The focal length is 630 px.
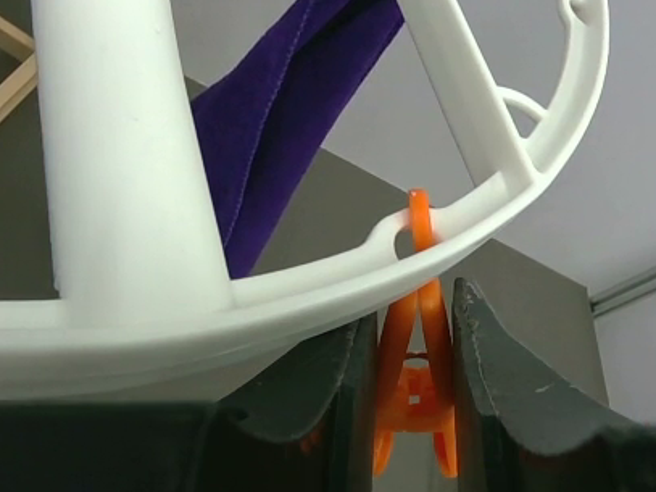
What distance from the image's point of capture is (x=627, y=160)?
780mm

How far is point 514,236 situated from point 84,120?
0.891 m

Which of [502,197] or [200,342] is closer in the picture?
[200,342]

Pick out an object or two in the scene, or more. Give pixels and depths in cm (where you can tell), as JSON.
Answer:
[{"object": "orange clip", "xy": [415, 415], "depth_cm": 12.5}, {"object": "hanger", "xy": [532, 173]}]

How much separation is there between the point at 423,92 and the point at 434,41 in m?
0.599

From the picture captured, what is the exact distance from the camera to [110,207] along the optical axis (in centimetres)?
11.5

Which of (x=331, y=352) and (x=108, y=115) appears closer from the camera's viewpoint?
(x=331, y=352)

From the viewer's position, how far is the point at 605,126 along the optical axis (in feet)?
2.412

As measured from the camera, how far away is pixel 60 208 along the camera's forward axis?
11.6 cm

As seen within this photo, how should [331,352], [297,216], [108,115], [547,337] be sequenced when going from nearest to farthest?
[331,352]
[108,115]
[297,216]
[547,337]

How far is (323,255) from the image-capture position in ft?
2.419

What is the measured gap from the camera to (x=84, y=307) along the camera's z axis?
0.348ft

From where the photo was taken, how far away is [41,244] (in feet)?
1.821

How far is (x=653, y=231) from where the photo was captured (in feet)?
2.963

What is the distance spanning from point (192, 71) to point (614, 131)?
51.3 centimetres

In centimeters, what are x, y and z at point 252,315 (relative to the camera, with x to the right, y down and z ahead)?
(-1.2, 1.1, 10.5)

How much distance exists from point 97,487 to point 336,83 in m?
0.241

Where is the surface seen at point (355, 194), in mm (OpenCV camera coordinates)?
(37, -67, 817)
